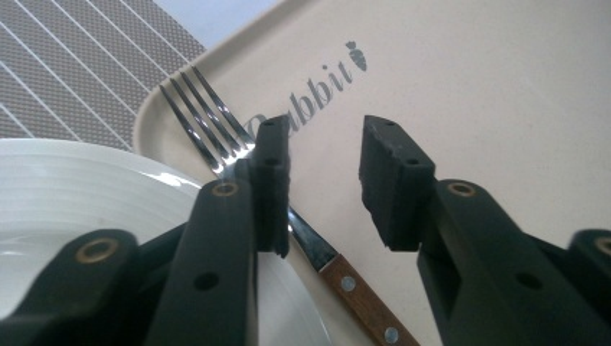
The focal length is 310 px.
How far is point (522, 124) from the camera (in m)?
0.182
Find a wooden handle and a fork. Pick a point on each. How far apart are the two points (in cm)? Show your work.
Wooden handle: at (342, 278), depth ≈ 13.0 cm
Fork: at (385, 327), depth ≈ 12.7 cm
Difference in the image plane ≈ 2.6 cm
Depth difference = 13.0 - 12.7 = 0.3 cm
Distance = √(difference in the image plane² + depth difference²) = √(2.6² + 0.3²) = 2.6 cm
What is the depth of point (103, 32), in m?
0.162
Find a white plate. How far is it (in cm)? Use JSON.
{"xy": [79, 188], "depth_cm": 10.8}
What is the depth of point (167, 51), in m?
0.165
